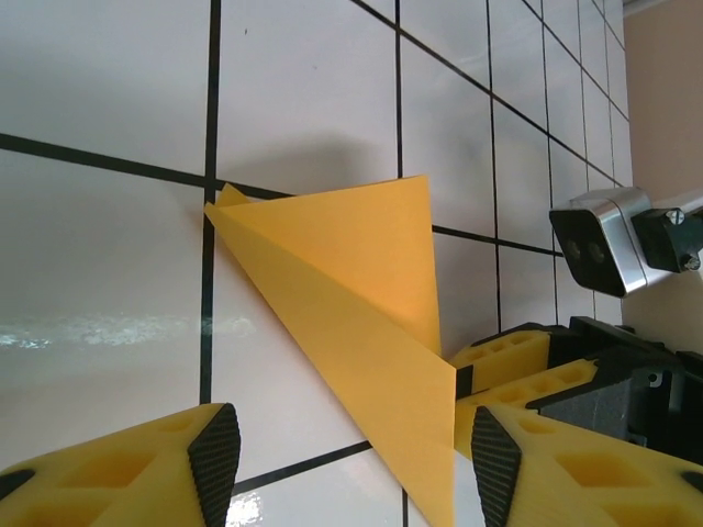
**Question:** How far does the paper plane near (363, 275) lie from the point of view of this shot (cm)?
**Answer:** 16.0 centimetres

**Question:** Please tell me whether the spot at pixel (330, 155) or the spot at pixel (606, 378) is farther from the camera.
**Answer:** the spot at pixel (330, 155)

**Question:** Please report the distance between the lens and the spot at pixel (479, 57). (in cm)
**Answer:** 28.2 centimetres

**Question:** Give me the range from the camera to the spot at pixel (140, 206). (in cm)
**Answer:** 12.6 centimetres

